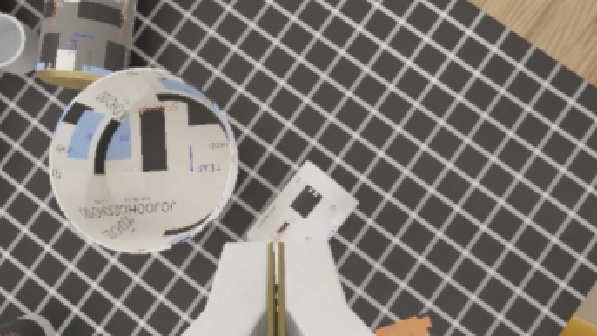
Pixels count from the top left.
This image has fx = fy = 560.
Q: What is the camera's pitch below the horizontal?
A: 87°
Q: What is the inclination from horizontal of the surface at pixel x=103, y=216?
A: 81°
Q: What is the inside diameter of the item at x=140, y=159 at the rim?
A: 13.5 cm
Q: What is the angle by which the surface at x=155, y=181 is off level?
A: 0°
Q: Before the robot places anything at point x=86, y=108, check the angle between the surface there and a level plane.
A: 88°
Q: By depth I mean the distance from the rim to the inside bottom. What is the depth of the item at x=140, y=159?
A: 8.2 cm
